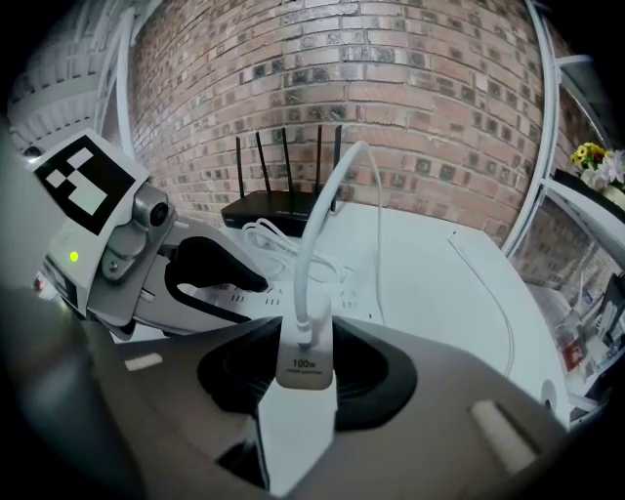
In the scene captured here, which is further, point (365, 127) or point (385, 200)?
point (385, 200)

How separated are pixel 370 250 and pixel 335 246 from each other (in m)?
0.07

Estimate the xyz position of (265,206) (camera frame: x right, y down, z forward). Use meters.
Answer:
(-0.107, -0.091, 0.332)

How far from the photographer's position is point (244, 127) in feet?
1.37

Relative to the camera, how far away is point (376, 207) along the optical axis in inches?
16.99

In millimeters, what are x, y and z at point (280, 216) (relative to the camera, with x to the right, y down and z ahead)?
(-60, -58, 288)

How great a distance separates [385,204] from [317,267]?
0.34 meters

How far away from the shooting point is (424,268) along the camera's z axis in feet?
0.73

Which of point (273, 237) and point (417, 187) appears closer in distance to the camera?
point (273, 237)

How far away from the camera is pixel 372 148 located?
0.35m

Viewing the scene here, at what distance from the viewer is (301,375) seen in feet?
0.23

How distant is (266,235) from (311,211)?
11.1 centimetres

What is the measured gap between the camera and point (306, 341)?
2.99 inches

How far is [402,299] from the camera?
0.18 m

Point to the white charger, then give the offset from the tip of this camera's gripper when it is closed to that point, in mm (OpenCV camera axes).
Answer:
(305, 363), offset (4, 17, -33)

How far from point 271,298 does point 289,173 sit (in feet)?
1.22

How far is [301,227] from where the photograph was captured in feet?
0.94

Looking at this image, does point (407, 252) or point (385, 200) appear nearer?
point (407, 252)
